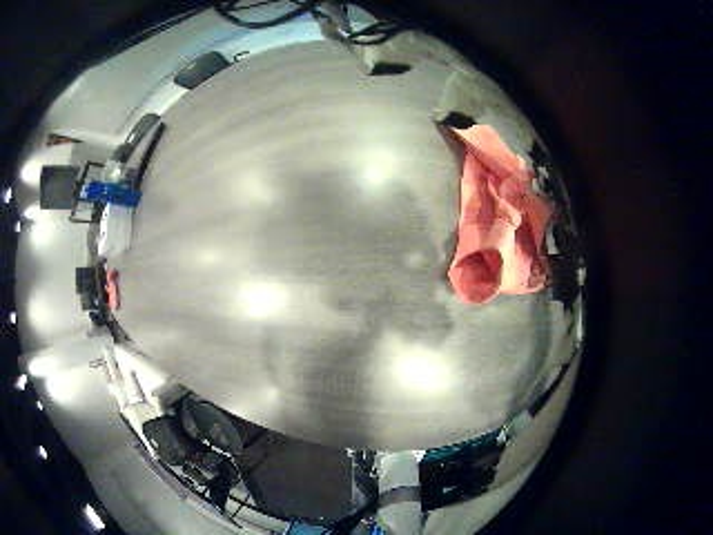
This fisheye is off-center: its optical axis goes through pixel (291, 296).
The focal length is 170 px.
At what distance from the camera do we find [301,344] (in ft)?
0.780

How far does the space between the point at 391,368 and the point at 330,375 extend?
85 millimetres

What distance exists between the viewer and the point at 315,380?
0.771ft

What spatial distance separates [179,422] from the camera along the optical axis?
0.862m

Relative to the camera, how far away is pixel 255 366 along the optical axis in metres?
0.273

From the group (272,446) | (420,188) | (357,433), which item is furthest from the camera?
(272,446)

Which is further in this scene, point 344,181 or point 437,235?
point 344,181

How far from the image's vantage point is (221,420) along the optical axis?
846 mm

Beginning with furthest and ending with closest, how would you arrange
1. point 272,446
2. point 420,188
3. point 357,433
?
point 272,446 → point 357,433 → point 420,188

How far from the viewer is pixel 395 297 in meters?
0.186

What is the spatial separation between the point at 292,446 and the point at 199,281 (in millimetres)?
1695

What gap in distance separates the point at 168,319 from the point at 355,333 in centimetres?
42.6

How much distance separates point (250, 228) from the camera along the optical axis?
0.251 m

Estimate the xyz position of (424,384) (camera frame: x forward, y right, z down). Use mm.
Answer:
(176, 189, 124)

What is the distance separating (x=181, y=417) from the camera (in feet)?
2.926

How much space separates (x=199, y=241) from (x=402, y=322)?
0.368m

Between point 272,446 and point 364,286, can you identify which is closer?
point 364,286

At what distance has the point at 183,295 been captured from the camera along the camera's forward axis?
327 millimetres

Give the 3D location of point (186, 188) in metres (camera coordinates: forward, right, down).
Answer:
(0.307, -0.244, -0.255)

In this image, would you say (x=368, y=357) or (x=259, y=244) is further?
(x=259, y=244)

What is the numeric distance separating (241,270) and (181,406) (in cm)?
127.7

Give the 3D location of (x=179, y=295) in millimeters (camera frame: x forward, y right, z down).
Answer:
(334, -250, -3)

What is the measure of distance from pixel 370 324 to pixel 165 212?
1.697 feet
